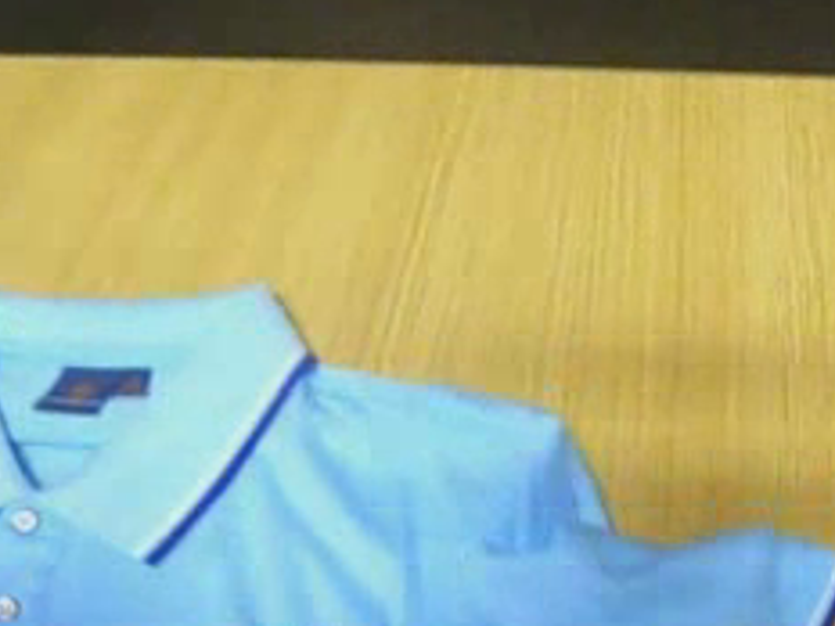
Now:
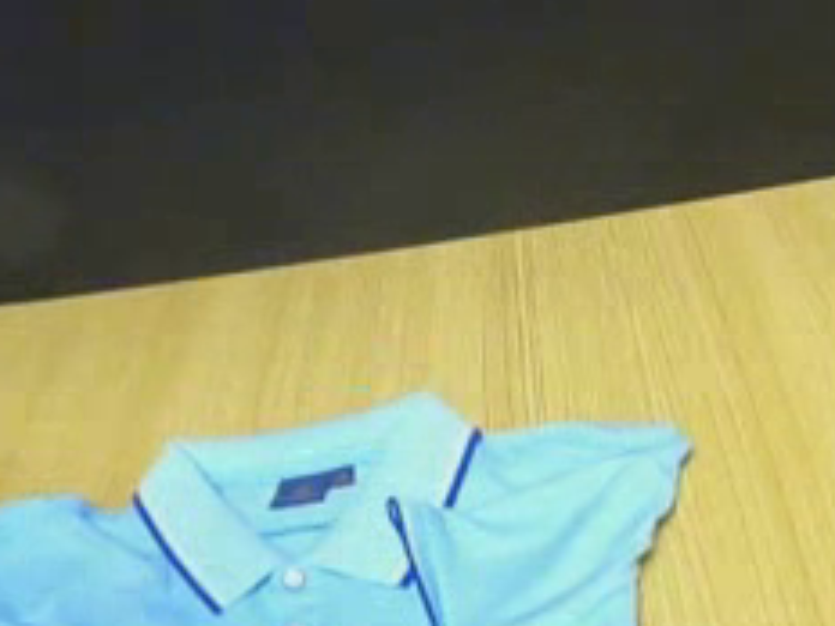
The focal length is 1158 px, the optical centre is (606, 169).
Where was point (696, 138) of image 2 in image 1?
[706, 2]
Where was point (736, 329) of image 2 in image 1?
[672, 281]
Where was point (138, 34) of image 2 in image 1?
out of view
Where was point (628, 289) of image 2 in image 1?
[561, 186]
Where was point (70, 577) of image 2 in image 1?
out of view
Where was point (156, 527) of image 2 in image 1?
out of view
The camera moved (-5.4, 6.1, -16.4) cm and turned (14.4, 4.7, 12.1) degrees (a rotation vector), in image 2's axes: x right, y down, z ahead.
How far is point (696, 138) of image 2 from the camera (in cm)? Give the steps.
In image 1: (706, 2)
Lens distortion: too large to triangulate
Depth ≈ 66.2 cm
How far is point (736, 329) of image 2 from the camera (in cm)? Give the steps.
In image 1: (672, 281)
Lens distortion: too large to triangulate
Depth ≈ 57.4 cm
